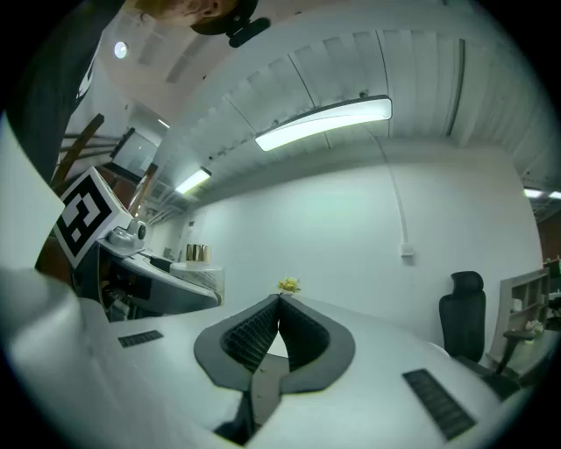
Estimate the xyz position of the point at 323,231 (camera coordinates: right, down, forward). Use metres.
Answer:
(0.374, 0.078, 1.158)

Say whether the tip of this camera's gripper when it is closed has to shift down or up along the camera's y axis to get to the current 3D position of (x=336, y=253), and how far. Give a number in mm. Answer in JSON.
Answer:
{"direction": "down", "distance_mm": 204}

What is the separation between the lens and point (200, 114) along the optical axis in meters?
1.14

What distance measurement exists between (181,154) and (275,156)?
1583mm

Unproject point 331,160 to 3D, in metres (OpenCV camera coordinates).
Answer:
(0.594, -0.740, 1.451)

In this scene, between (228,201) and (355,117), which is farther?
(228,201)

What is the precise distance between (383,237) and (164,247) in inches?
183.06

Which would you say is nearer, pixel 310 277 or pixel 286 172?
pixel 310 277

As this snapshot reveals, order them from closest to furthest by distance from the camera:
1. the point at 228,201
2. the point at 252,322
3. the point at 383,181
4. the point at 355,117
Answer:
the point at 252,322 → the point at 355,117 → the point at 383,181 → the point at 228,201

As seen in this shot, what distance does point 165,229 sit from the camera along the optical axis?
347.2 centimetres

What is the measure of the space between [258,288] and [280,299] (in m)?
1.29

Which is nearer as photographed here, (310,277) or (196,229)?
(310,277)

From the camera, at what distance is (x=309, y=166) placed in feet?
5.21

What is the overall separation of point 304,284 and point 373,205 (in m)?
0.91

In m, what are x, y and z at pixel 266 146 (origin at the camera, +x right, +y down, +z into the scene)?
(-0.152, -0.747, 1.197)

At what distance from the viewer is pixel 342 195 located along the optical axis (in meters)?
1.21

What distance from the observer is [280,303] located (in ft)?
0.33

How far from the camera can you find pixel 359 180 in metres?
1.18

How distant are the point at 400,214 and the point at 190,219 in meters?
3.57

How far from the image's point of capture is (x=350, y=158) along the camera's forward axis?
1.34 m

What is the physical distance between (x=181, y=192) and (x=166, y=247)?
1.88 metres

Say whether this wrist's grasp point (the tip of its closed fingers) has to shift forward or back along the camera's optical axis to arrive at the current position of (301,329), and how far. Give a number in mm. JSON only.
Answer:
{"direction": "back", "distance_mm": 32}

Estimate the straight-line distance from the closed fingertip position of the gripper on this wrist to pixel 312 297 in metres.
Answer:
1.04

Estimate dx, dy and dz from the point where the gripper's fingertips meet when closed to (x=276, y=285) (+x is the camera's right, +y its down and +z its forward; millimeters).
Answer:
(-46, 528, 1041)

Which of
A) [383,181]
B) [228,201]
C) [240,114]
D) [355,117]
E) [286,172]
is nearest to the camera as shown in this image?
[355,117]

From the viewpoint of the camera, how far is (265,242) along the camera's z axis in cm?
142.0

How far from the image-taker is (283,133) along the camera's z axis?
41.16 inches
